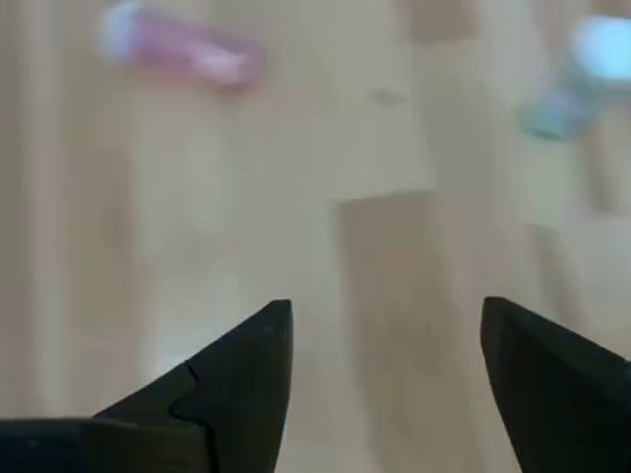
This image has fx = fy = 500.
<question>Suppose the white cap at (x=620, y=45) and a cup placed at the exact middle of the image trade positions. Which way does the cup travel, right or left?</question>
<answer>Right.</answer>
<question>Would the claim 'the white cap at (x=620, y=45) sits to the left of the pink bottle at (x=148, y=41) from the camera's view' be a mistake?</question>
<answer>Yes.</answer>
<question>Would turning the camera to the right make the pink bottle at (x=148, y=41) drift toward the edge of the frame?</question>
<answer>Yes.</answer>
